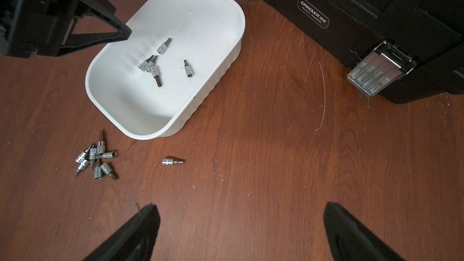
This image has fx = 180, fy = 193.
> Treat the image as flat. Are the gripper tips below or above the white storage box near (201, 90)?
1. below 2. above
1
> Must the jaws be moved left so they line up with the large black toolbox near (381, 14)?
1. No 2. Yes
1
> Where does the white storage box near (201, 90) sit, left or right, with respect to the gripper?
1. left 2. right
1
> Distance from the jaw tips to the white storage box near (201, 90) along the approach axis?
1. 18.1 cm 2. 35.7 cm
1
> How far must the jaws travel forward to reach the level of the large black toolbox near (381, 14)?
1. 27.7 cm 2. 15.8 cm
2
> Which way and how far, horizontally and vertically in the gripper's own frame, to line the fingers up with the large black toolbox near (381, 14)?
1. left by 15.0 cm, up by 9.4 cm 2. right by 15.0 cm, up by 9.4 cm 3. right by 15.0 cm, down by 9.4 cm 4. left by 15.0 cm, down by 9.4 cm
2
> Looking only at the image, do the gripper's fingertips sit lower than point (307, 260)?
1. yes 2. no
2
